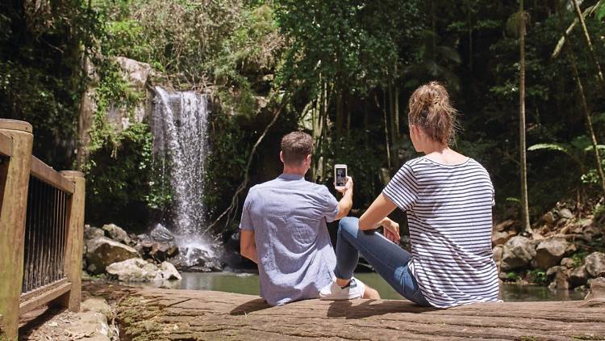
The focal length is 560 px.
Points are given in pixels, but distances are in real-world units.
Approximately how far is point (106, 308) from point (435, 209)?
2.87m

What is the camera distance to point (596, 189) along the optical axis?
12922 millimetres

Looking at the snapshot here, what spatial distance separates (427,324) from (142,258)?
10143 mm

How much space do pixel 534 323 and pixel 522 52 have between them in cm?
1200

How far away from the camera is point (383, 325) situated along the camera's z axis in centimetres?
275

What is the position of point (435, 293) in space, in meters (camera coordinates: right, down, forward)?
(0.64, 0.60, 2.73)

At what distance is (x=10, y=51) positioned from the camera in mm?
11406

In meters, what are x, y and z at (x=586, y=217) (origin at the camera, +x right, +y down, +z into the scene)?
(6.25, 1.04, 12.43)

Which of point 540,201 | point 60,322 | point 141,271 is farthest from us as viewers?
point 540,201

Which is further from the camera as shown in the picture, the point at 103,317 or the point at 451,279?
the point at 103,317

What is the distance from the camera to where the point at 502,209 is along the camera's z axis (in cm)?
1459

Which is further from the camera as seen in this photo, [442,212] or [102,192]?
[102,192]

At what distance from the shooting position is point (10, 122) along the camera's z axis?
2.94 meters

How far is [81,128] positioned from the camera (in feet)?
44.7

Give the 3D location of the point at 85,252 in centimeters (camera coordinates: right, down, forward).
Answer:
(-431, 163, 1121)

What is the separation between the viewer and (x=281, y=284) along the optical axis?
3.31m

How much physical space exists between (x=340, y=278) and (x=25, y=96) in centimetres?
950

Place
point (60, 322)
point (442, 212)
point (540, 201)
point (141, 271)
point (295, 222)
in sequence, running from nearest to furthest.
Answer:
point (442, 212) → point (295, 222) → point (60, 322) → point (141, 271) → point (540, 201)

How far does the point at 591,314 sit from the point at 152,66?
1629 centimetres

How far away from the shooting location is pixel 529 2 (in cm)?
1775

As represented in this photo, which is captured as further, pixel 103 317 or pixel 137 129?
pixel 137 129

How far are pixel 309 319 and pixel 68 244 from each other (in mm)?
2336

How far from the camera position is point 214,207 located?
55.5 feet
